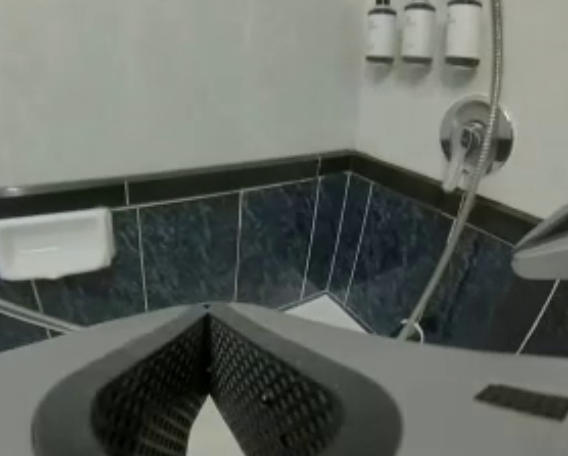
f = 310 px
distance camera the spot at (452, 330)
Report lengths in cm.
Approx. 70.6 cm.

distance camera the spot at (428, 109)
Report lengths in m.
Approx. 0.626 m.

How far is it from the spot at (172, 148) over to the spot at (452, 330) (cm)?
Approx. 72.2 cm.

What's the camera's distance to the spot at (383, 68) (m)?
Approx. 0.679 m.

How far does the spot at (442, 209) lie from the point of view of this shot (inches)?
Approx. 26.2 in.

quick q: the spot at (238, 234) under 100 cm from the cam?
Yes.

